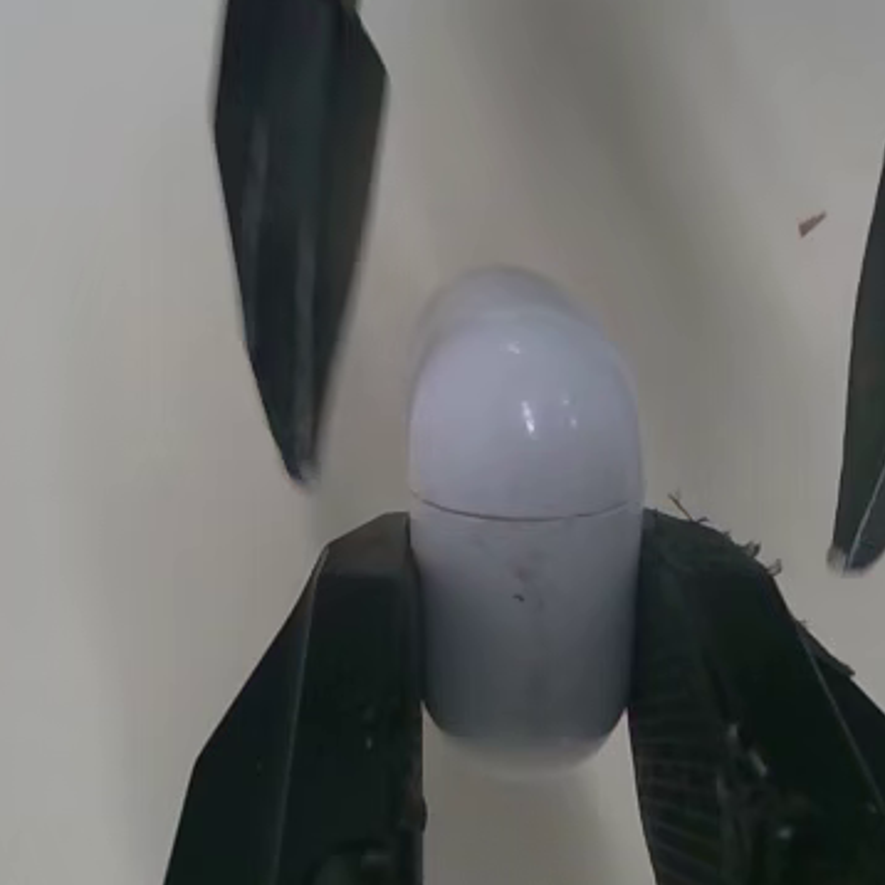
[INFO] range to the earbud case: 76 mm
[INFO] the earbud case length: 42 mm
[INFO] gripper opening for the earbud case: 19 mm
